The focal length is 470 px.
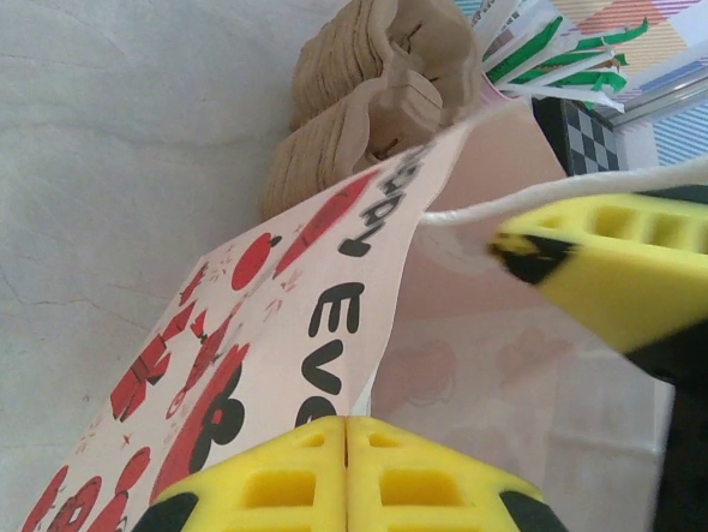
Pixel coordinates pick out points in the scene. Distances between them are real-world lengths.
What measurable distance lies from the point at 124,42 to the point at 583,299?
0.357 meters

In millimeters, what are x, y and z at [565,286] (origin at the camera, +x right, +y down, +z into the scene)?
(59, 6, 133)

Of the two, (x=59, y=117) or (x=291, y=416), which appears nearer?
(x=291, y=416)

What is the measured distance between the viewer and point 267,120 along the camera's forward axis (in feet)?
1.339

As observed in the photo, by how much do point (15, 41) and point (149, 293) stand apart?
183 mm

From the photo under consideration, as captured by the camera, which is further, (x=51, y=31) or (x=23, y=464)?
(x=51, y=31)

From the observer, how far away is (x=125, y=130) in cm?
32.9

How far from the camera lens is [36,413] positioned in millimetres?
265

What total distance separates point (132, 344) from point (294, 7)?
34.9 centimetres

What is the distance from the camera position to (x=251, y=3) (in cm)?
42.3

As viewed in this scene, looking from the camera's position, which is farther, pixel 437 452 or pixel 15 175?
pixel 15 175

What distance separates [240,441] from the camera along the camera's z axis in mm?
106

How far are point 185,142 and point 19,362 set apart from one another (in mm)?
187

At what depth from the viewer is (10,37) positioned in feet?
0.962

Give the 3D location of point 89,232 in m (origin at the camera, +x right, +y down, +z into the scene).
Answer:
(-0.173, -0.022, 0.301)

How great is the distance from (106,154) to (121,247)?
0.218 feet

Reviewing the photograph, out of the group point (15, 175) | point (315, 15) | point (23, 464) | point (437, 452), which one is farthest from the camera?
point (315, 15)

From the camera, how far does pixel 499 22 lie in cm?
39.5

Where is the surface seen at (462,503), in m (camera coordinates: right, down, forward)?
(0.014, 0.032, 0.063)

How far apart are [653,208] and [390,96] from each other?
0.217 m

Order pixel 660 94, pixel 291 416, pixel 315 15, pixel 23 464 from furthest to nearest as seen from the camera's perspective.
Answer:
pixel 660 94 → pixel 315 15 → pixel 23 464 → pixel 291 416

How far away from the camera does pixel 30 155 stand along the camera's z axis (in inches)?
11.35

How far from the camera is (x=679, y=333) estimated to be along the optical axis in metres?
0.129
